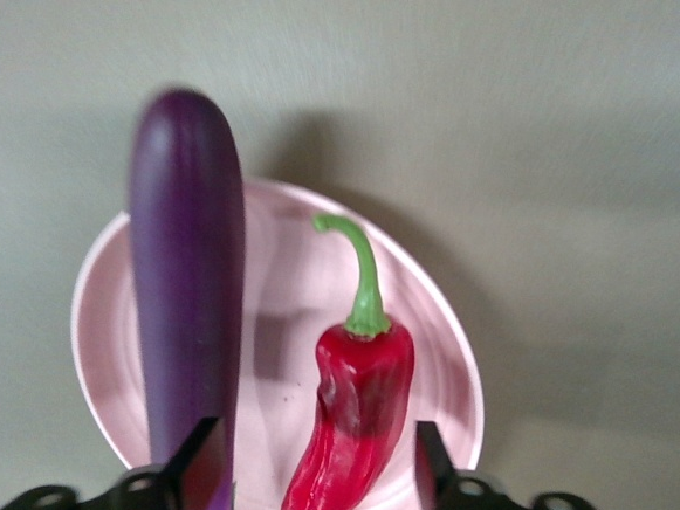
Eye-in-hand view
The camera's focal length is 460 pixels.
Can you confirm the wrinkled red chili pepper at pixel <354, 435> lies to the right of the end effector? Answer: yep
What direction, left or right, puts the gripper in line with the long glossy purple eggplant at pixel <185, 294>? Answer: left
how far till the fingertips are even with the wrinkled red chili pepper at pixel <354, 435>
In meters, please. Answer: around 0.009 m
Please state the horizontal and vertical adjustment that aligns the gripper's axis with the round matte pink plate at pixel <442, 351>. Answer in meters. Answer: right 0.048 m, then up 0.035 m
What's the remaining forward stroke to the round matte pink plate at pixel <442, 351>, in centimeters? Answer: around 1.6 cm
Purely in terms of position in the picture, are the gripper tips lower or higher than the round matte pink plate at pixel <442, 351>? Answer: lower
